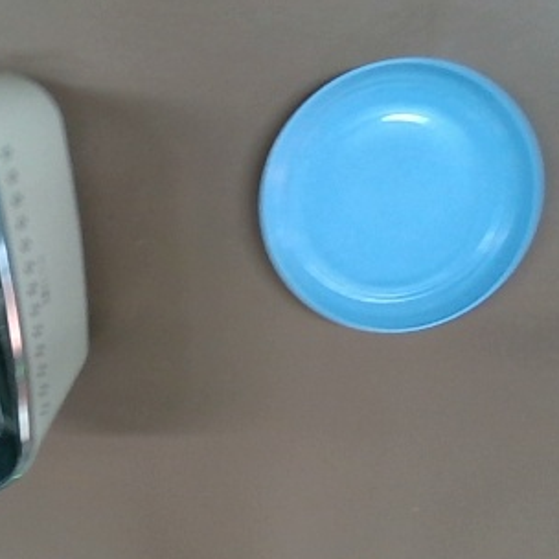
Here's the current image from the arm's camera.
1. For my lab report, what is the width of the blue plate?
0.199 meters
